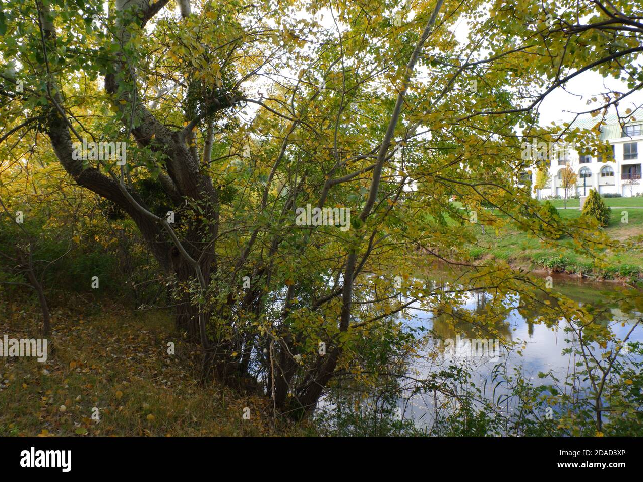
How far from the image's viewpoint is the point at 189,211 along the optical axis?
5.83m

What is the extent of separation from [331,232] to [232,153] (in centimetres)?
322

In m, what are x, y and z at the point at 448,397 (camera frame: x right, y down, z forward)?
(1.59, 1.96, 5.10)

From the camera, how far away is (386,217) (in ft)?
13.4

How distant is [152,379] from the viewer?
18.4ft

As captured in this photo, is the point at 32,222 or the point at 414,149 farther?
the point at 32,222

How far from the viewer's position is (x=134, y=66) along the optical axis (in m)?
3.89

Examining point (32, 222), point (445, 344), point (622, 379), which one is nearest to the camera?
point (622, 379)

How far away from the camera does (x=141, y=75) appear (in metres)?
4.69

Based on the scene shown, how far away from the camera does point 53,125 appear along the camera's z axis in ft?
17.9

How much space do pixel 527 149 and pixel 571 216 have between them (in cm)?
1461

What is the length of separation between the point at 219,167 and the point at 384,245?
11.7 feet

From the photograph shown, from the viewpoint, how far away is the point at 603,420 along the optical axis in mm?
5082

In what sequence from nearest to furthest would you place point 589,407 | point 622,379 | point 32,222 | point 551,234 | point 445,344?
point 551,234, point 622,379, point 589,407, point 445,344, point 32,222

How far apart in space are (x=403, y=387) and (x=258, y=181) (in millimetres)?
3323

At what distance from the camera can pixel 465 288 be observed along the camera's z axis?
13.9 ft

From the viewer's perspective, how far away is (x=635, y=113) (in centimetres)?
310

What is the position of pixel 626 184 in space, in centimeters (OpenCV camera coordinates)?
(1953, -360, 2606)

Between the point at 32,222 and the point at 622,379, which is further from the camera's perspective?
the point at 32,222

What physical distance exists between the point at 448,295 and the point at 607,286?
33.3ft

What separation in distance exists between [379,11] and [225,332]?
13.6 ft

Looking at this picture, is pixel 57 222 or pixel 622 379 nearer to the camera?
pixel 622 379

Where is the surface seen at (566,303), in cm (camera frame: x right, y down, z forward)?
(213, 54, 354)
